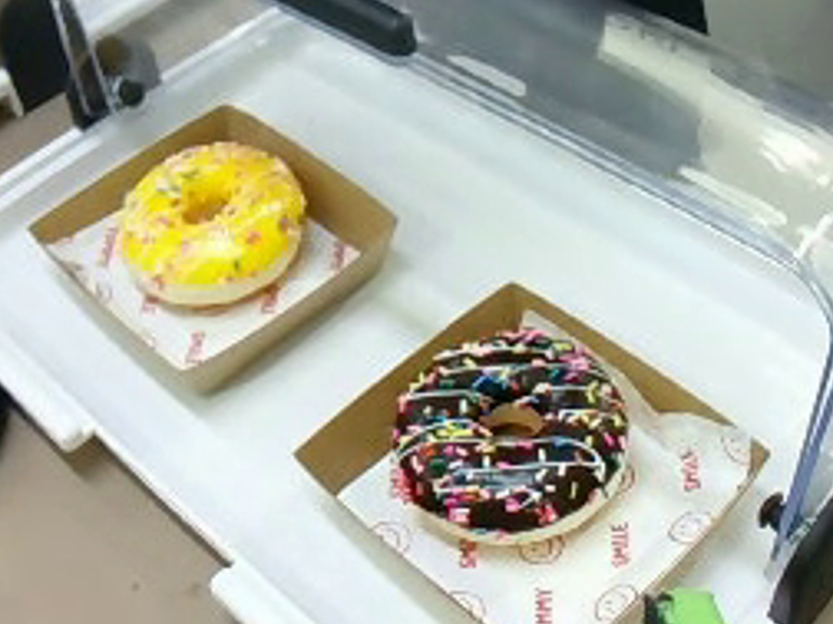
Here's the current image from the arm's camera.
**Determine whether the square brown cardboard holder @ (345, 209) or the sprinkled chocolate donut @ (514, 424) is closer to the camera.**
The sprinkled chocolate donut

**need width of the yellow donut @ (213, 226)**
About 8.9 cm

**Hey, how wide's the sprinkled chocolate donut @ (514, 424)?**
About 8.9 cm

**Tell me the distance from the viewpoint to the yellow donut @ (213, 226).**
About 56.2 cm

